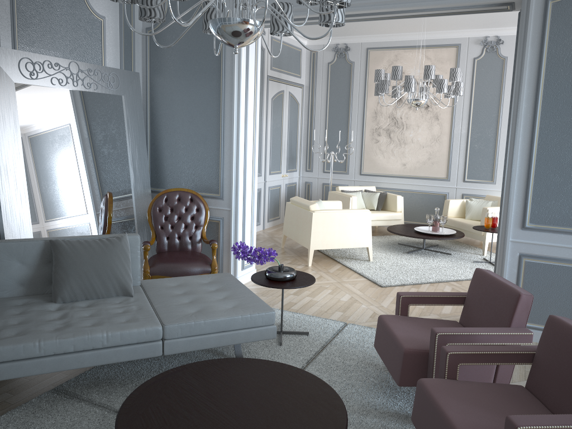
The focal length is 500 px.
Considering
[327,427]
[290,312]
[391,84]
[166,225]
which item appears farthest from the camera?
[391,84]

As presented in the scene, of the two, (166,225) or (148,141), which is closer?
(166,225)

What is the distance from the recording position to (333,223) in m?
5.03

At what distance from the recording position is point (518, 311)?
2244 mm

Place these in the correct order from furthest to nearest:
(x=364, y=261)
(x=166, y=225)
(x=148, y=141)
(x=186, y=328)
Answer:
(x=364, y=261)
(x=148, y=141)
(x=166, y=225)
(x=186, y=328)

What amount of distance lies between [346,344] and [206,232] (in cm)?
172

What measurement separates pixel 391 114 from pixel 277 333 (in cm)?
471

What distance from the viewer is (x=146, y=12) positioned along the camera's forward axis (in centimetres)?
218

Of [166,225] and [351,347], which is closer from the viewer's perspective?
[351,347]

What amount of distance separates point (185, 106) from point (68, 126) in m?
0.99

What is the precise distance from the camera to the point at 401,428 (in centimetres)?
222

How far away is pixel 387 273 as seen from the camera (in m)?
4.78

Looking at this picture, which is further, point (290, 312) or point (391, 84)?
point (391, 84)

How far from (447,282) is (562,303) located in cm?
144

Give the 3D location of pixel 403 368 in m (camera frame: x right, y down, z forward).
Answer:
(0.53, 0.74, 2.24)

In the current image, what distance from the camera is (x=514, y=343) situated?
2.20 meters

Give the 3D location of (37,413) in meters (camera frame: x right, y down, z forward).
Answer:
(-1.12, 0.94, 2.24)

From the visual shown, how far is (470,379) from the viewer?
7.46 ft

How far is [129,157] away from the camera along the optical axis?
13.7ft

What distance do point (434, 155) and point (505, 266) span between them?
12.6ft

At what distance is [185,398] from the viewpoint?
1.99m

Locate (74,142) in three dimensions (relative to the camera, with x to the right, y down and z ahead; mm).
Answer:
(-1566, -468, 3668)

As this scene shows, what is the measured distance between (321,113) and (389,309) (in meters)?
4.38
